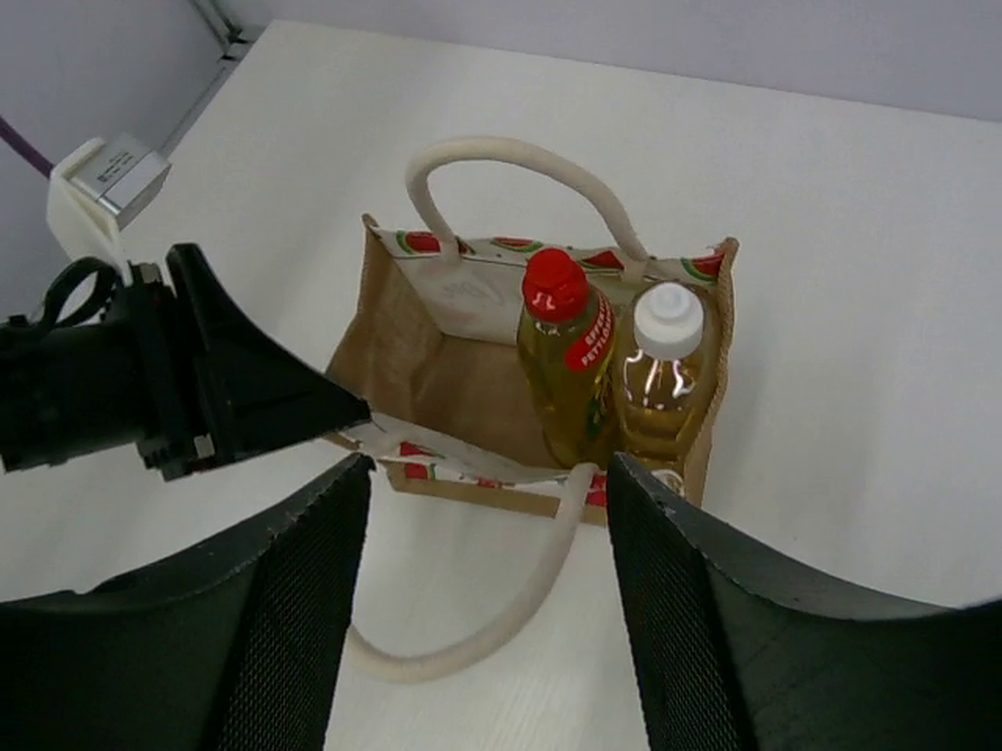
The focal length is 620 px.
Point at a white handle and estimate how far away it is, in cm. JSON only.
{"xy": [486, 147], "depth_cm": 23.2}
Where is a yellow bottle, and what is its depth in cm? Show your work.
Location: (565, 327)
Endpoints: (520, 358), (609, 358)
Size in the image = 609 - 520 = 89 px
Actual size ≈ 4.5 cm
Distance from the camera = focal length × actual size / size in the image = 620 × 4.5 / 89 = 31.3 cm
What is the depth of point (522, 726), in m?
0.379
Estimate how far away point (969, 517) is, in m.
0.375
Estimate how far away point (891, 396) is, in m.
0.414
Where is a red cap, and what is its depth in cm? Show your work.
Location: (555, 285)
Endpoints: (555, 247), (555, 321)
Size in the image = 321 - 247 = 74 px
Actual size ≈ 3.3 cm
Distance from the camera = focal length × actual size / size in the image = 620 × 3.3 / 74 = 27.6 cm
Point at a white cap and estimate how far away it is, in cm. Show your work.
Location: (669, 312)
Endpoints: (669, 283), (669, 359)
Size in the image = 359 - 283 = 76 px
Actual size ≈ 3.4 cm
Distance from the camera = focal length × actual size / size in the image = 620 × 3.4 / 76 = 27.7 cm
